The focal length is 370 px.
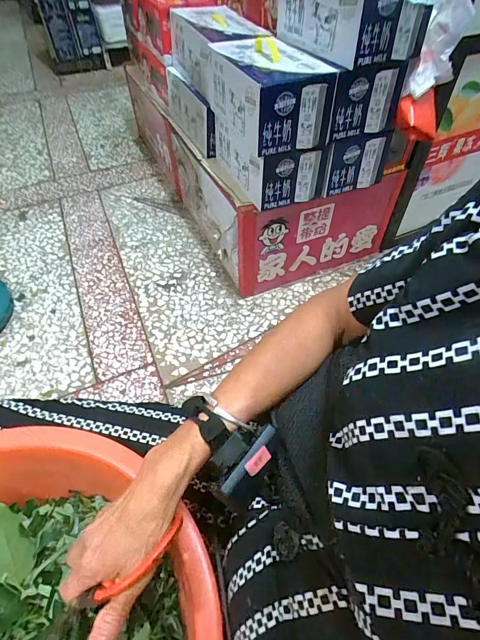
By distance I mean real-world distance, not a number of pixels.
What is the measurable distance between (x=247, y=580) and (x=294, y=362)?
0.575ft

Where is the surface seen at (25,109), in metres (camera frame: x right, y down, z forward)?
(-1.219, -1.197, 2.123)

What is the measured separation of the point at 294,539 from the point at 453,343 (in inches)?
7.12

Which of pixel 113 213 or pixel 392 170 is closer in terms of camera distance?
pixel 392 170

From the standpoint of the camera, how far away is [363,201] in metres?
1.06

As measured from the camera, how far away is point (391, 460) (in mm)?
183

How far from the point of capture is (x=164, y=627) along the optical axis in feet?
1.19

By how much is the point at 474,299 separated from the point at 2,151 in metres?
2.20

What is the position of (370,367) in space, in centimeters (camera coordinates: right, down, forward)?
(7.2, 2.6, 20.4)

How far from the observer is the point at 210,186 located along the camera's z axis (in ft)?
3.51

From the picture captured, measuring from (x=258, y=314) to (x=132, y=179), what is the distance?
3.060 ft

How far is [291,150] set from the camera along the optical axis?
2.678ft

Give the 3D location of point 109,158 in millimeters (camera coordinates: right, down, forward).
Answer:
(-606, -750, 1731)

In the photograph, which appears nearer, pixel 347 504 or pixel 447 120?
pixel 347 504

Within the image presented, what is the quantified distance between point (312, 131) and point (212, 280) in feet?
1.78

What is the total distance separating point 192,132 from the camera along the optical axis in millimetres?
1140

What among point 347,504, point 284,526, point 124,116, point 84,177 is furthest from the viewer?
point 124,116

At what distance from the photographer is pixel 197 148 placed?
115.0 cm

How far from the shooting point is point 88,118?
2037 mm

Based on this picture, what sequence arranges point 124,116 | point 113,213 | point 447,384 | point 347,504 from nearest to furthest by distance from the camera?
point 447,384 → point 347,504 → point 113,213 → point 124,116

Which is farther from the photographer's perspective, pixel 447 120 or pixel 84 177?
pixel 84 177

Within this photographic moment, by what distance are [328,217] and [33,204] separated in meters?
1.17

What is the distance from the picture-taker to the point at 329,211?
3.421 feet
